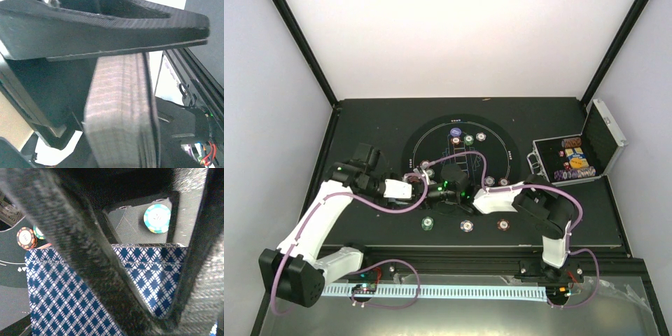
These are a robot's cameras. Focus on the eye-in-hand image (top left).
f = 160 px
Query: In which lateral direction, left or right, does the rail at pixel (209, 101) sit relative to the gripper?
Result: Right, I think.
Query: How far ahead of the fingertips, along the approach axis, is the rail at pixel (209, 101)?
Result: Something like 178 millimeters.
